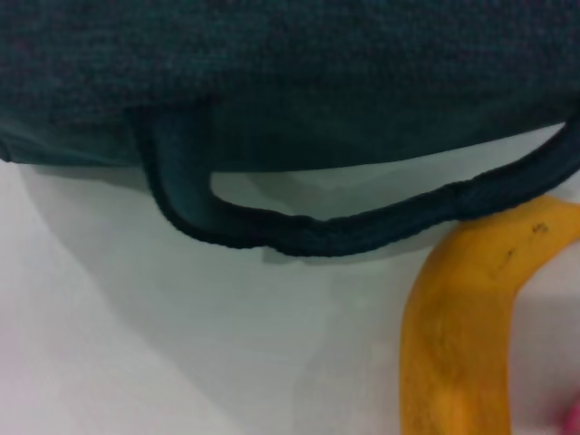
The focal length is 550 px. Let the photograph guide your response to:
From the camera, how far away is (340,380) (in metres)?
0.21

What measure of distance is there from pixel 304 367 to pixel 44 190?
0.422 ft

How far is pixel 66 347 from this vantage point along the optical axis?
0.682ft

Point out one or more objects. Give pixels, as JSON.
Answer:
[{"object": "banana", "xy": [462, 336]}]

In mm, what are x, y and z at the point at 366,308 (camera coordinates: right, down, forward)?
(28, 36, 221)

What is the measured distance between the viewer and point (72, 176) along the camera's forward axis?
23.2cm

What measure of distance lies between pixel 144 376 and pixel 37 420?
0.129 ft

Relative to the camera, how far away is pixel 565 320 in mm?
227

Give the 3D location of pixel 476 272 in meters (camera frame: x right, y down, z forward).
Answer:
(0.065, 0.019, 0.200)

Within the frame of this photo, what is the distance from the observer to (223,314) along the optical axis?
215 mm

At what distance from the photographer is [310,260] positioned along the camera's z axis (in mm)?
225

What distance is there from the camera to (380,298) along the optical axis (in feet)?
0.73

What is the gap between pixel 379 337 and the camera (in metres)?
0.22

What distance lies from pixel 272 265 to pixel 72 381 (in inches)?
3.37

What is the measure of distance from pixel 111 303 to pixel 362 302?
3.88 inches
